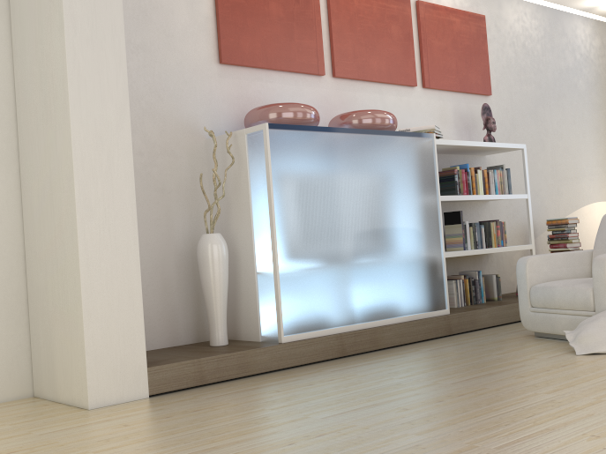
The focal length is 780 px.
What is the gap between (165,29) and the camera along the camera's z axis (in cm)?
530

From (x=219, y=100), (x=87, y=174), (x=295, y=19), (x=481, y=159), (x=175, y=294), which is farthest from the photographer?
(x=481, y=159)

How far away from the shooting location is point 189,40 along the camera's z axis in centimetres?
543

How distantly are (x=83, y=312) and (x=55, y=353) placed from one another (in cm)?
44

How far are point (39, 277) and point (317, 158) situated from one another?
6.34ft

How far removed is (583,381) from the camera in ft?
12.6

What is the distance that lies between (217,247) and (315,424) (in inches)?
74.9

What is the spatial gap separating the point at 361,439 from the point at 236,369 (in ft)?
5.71

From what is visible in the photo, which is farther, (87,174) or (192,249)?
(192,249)

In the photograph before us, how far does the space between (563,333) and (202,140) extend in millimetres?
2780

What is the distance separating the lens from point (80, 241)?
13.3ft

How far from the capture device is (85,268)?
4047 millimetres

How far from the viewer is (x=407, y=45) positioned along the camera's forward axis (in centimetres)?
690

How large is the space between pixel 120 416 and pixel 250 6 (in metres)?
3.26

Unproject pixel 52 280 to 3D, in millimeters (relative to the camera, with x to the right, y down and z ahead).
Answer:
(-1379, 296, 4294)

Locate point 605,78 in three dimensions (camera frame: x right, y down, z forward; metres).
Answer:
(3.57, -1.75, 9.27)

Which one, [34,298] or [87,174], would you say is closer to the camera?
[87,174]

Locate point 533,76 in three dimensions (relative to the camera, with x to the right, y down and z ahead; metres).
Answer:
(2.42, -1.59, 8.25)

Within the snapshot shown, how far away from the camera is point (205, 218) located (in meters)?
5.09

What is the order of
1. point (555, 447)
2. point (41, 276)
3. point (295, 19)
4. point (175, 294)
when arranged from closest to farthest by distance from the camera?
point (555, 447)
point (41, 276)
point (175, 294)
point (295, 19)

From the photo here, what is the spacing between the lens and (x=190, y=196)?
5.35 m

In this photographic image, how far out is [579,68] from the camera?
8893 millimetres

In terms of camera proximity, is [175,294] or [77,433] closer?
[77,433]
